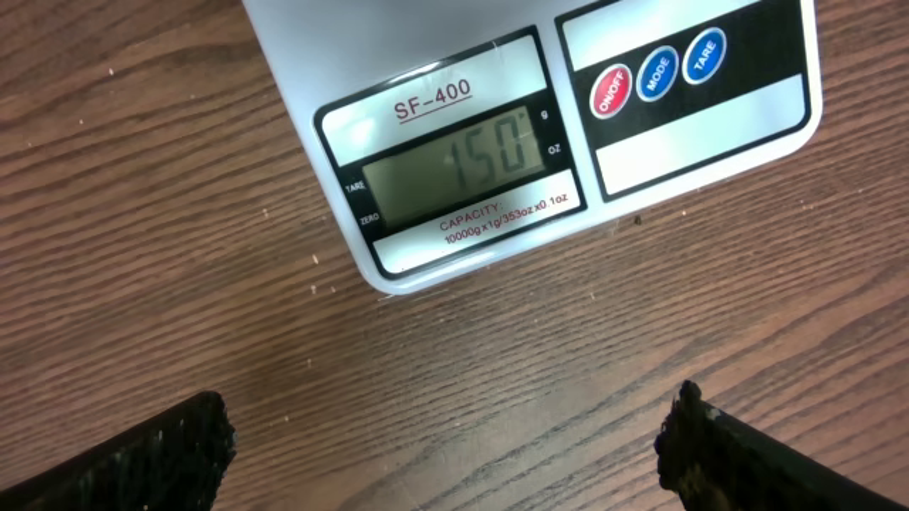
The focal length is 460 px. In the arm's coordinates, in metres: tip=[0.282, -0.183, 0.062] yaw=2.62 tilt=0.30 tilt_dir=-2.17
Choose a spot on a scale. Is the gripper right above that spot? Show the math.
Scale: at (506, 119)
Going straight down, the gripper lands at: (449, 321)
Gap right in the picture ≈ 0.017 m
Gap up in the picture ≈ 0.067 m
Picture right, in the arm's axes = (cos(yaw), sin(yaw)) = (cos(2.62), sin(2.62)) = (-0.867, 0.498)
Picture up, in the arm's axes = (-sin(yaw), cos(yaw)) = (-0.498, -0.867)
Move = gap right × picture right + gap up × picture up = 0.017 × (-0.867, 0.498) + 0.067 × (-0.498, -0.867) = (-0.048, -0.050) m
Goal = tip + move = (0.282, -0.183) + (-0.048, -0.050) = (0.234, -0.233) m
Distance to move = √((-0.048)² + (-0.050)²) = 0.069 m
Lined up (within 0.02 m)? 0.069 ≥ 0.02, so no
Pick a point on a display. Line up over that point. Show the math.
Display: at (423, 179)
Going straight down, the gripper lands at: (449, 321)
Gap right in the picture ≈ -0.008 m
Gap up in the picture ≈ 0.050 m
Picture right, in the arm's axes = (cos(yaw), sin(yaw)) = (cos(2.62), sin(2.62)) = (-0.867, 0.498)
Picture up, in the arm's axes = (-sin(yaw), cos(yaw)) = (-0.498, -0.867)
Move = gap right × picture right + gap up × picture up = -0.008 × (-0.867, 0.498) + 0.050 × (-0.498, -0.867) = (-0.018, -0.047) m
Goal = tip + move = (0.282, -0.183) + (-0.018, -0.047) = (0.264, -0.230) m
Distance to move = √((-0.018)² + (-0.047)²) = 0.050 m
Lined up to begin with (within 0.02 m)? 0.050 ≥ 0.02, so no
